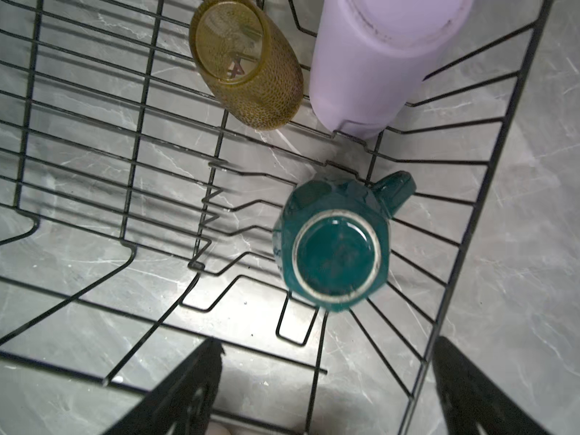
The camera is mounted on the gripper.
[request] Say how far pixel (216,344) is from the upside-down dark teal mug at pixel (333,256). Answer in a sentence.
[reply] distance from pixel (216,344) to the upside-down dark teal mug at pixel (333,256) is roughly 6.3 centimeters
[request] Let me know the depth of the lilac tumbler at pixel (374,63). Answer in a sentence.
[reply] From the look of it, the lilac tumbler at pixel (374,63) is 10.2 centimeters from the camera.
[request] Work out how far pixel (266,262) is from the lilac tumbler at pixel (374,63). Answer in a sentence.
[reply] From pixel (266,262) to the lilac tumbler at pixel (374,63) it is 21.8 centimeters.
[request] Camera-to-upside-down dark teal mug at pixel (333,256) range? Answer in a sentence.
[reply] The depth at the upside-down dark teal mug at pixel (333,256) is 12.6 centimeters.
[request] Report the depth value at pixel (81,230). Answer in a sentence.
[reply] The estimated depth of pixel (81,230) from the camera is 30.5 centimeters.
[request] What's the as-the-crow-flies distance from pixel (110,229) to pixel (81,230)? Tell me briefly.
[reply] The distance from pixel (110,229) to pixel (81,230) is 3.2 centimeters.
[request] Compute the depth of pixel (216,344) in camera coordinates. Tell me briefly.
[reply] Pixel (216,344) is at a depth of 9.8 centimeters.
